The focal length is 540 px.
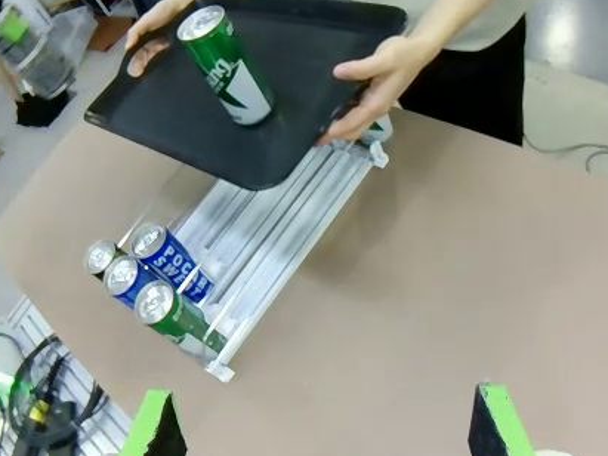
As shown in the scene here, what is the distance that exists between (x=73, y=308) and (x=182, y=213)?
244mm

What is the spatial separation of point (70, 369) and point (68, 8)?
137.06 inches

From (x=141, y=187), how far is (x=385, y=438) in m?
0.603

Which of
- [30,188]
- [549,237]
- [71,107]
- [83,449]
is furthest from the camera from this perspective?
[71,107]

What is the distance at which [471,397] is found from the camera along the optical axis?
1.775ft

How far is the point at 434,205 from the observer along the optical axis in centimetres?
68.3

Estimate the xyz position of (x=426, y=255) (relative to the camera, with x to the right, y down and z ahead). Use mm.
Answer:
(151, 34, 651)

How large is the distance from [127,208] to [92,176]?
0.506ft

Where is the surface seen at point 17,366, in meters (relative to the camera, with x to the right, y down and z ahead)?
(-0.596, 0.282, 0.979)

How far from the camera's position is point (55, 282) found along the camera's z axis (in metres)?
0.876

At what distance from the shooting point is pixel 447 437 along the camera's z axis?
52.9cm

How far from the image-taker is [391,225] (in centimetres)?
69.0

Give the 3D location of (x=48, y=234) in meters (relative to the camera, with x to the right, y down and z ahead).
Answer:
(-0.491, 0.012, 0.953)

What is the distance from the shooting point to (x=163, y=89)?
733 mm

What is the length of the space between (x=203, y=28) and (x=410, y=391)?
447 millimetres

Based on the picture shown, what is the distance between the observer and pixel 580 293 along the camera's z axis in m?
0.553

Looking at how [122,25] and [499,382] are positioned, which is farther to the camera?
[122,25]

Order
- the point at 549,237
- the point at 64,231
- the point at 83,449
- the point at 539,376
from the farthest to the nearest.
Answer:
1. the point at 64,231
2. the point at 83,449
3. the point at 549,237
4. the point at 539,376

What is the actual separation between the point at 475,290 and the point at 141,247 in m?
0.400

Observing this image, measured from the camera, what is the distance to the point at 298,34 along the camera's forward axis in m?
0.681

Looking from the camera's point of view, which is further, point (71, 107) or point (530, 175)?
point (71, 107)

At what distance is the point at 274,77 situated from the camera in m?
0.656

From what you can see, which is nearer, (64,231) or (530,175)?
(530,175)
